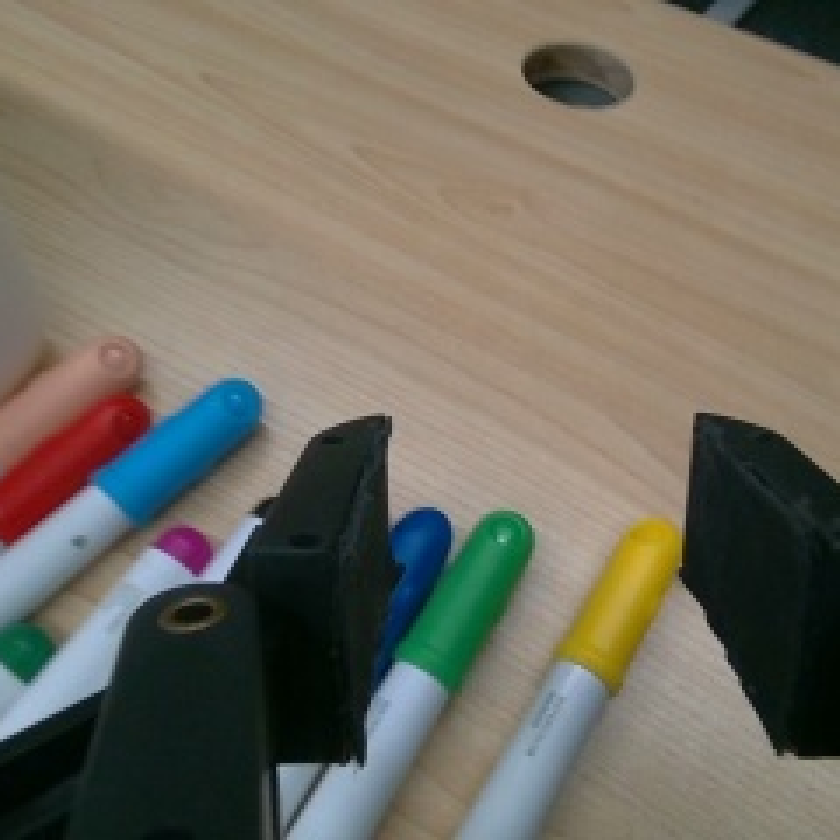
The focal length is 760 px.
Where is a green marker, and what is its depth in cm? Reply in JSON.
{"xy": [435, 652], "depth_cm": 16.9}
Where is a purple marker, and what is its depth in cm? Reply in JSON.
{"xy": [85, 656], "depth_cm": 16.2}
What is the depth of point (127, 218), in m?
0.25
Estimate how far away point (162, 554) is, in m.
0.18
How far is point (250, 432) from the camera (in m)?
0.20
